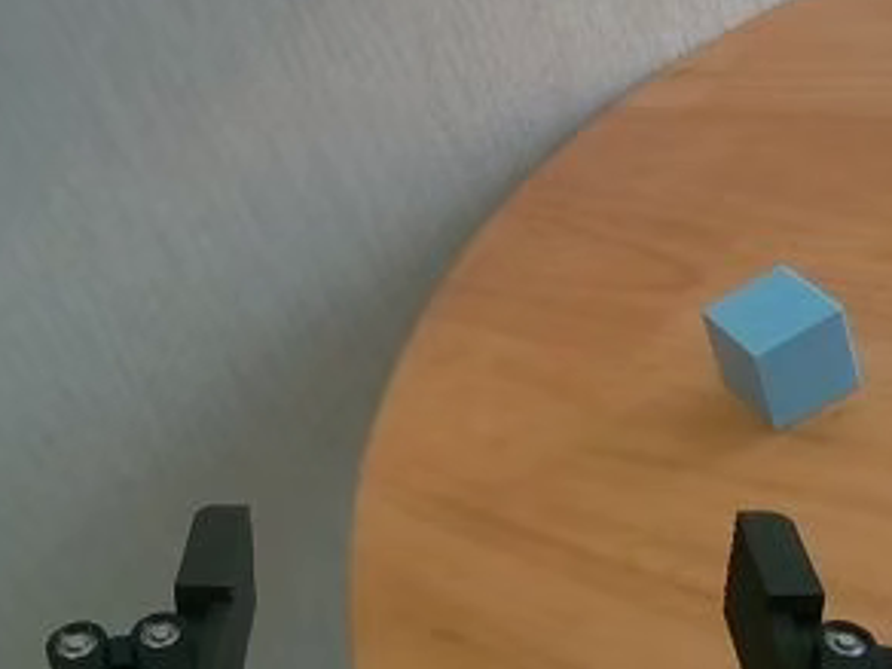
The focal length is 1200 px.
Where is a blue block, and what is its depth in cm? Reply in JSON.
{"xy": [780, 337], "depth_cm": 33.9}
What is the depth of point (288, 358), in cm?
56.1
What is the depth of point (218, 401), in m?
0.56
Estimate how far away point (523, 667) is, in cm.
31.5
